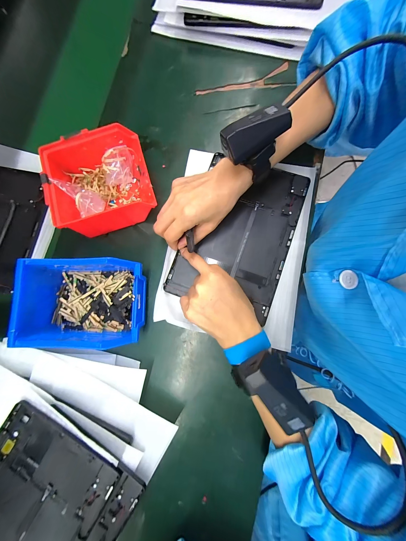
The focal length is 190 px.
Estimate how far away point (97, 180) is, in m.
0.247
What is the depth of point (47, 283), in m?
0.220
